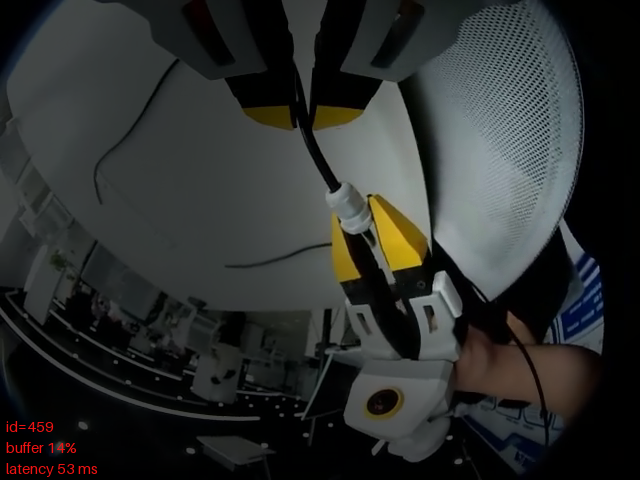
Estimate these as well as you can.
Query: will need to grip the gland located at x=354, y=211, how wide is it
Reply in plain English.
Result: Probably around 0.020 metres.
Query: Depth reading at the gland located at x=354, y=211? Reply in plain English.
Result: I'd estimate 0.118 metres.
